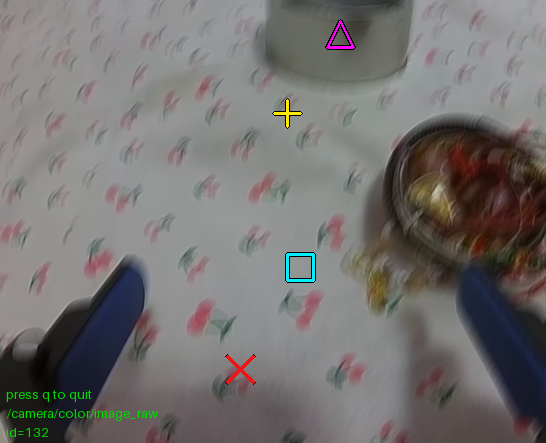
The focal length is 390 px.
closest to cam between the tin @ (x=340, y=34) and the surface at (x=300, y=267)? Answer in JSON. {"answer": "surface at (x=300, y=267)"}
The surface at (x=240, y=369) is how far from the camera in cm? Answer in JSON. {"answer_cm": 13.4}
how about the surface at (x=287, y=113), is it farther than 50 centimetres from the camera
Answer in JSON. {"answer": false}
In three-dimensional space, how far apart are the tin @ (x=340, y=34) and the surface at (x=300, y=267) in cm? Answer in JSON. {"answer_cm": 12.8}
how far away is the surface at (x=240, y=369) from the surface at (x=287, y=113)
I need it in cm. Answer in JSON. {"answer_cm": 14.2}
